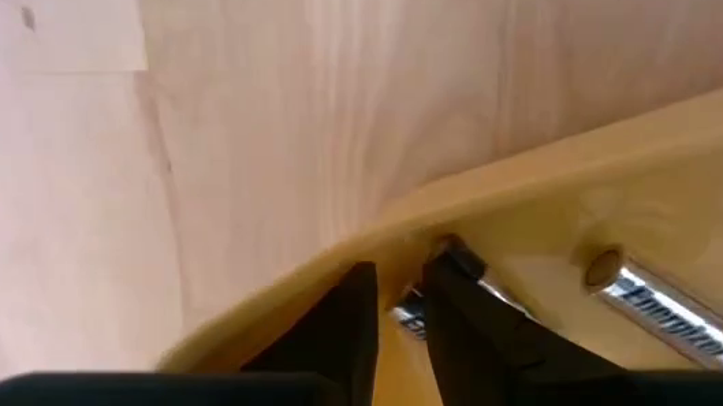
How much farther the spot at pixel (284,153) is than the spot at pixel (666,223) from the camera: 0.02 metres.
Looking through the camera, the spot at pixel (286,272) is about 0.13 metres away.
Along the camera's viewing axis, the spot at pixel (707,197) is 0.10 metres out.
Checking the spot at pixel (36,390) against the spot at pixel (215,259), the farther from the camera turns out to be the spot at pixel (215,259).
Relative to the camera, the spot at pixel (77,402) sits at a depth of 0.03 metres.
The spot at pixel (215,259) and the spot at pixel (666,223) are 0.12 metres apart.
